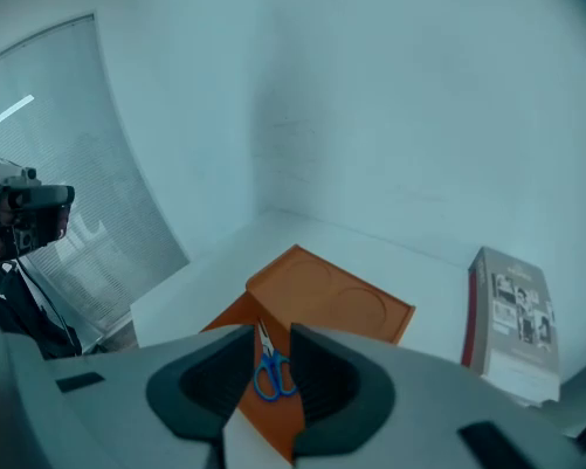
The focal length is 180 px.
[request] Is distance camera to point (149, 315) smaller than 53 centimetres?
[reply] yes
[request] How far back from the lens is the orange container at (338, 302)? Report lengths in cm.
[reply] The camera sees the orange container at (338, 302) at a depth of 25.8 centimetres.
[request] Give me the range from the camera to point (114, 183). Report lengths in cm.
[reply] The camera sees point (114, 183) at a depth of 79.5 centimetres.
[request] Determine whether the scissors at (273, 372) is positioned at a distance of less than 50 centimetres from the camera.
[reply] yes
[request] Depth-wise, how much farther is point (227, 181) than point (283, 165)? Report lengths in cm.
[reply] Relative to the camera, point (227, 181) is deeper than point (283, 165) by 27.1 centimetres.
